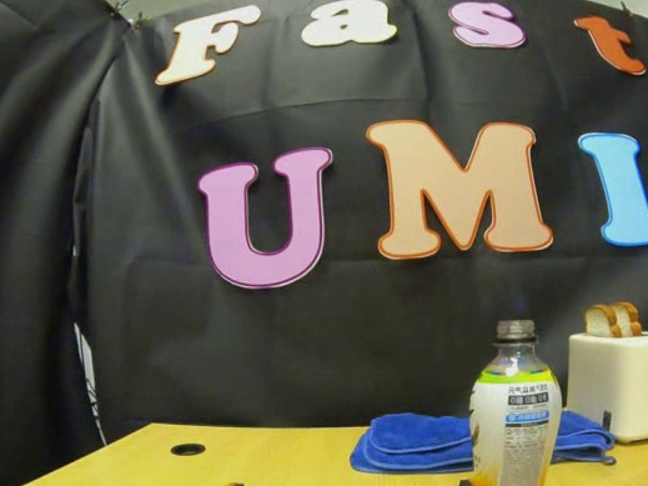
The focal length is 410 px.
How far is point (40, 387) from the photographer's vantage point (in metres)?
0.509

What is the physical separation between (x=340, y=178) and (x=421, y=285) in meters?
0.267

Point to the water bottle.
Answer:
(515,420)

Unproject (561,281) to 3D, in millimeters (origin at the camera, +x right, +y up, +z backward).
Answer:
(442, -65, -650)

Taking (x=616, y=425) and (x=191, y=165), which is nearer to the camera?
(x=616, y=425)

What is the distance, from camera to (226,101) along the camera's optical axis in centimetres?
81.5

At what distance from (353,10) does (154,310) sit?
0.915 meters

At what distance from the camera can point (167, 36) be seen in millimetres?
903

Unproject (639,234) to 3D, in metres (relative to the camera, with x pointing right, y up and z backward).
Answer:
(0.653, 0.057, -0.648)

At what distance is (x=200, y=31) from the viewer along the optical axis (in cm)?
89.5

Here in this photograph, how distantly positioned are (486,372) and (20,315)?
673 mm

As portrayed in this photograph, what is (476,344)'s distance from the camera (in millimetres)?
640

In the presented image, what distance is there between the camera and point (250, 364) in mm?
679

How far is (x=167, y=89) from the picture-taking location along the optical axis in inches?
33.34

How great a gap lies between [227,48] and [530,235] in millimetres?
835

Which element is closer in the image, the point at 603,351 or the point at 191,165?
the point at 603,351

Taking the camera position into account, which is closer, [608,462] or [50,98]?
[608,462]

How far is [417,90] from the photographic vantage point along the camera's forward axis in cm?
76.9
